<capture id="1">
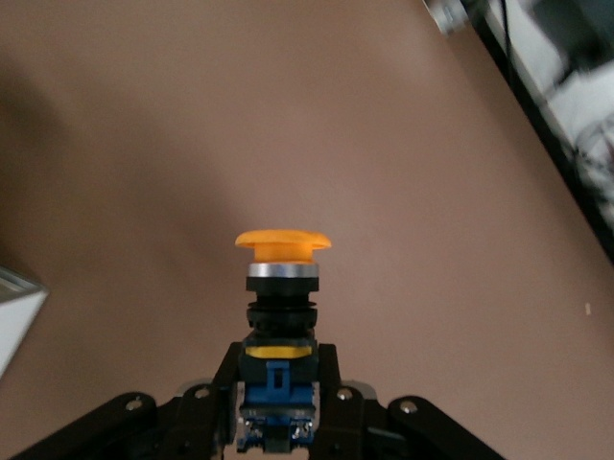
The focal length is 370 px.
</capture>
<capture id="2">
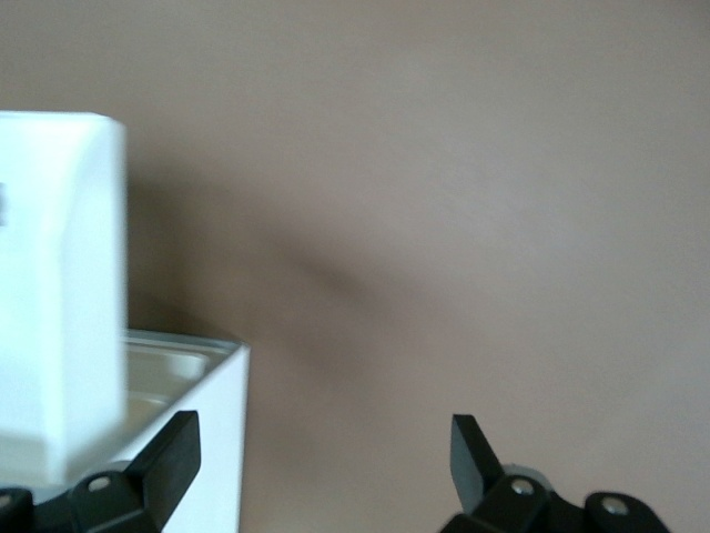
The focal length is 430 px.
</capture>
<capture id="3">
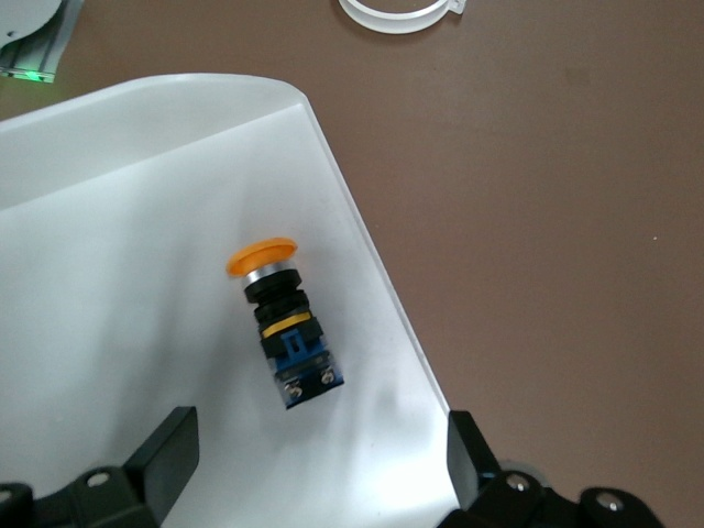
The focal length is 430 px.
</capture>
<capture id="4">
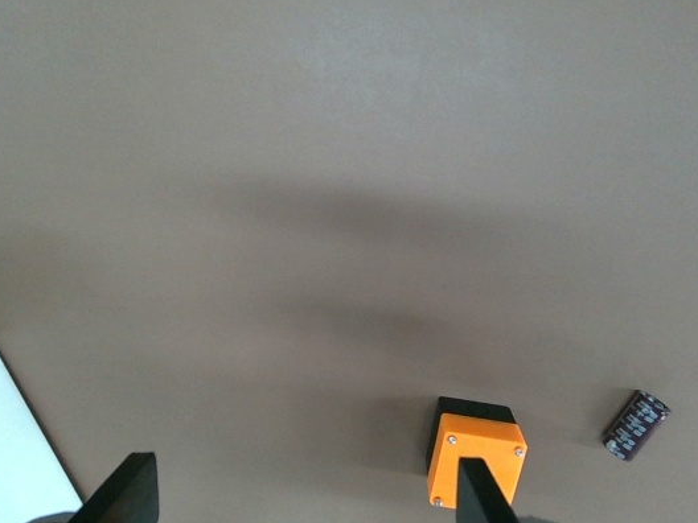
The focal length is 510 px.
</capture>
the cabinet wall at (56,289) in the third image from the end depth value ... 27.7 centimetres
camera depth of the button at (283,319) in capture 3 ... 20.0 centimetres
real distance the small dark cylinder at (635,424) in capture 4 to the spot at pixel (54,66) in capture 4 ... 60.3 centimetres
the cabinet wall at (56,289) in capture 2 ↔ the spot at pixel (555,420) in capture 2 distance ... 48.4 centimetres
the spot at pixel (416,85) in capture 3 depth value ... 50.9 centimetres
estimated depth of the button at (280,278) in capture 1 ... 13.4 centimetres
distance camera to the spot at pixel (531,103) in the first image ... 45.1 centimetres
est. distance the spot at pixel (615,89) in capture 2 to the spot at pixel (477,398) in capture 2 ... 34.8 centimetres
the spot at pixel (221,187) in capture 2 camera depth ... 48.2 centimetres
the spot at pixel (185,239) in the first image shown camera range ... 43.4 centimetres
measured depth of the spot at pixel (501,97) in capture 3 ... 50.4 centimetres
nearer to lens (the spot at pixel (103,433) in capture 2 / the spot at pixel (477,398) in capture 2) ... the spot at pixel (103,433) in capture 2
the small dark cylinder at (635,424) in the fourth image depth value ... 45.9 centimetres
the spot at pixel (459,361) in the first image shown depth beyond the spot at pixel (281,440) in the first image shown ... 33.5 centimetres
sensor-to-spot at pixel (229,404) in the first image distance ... 12.6 centimetres
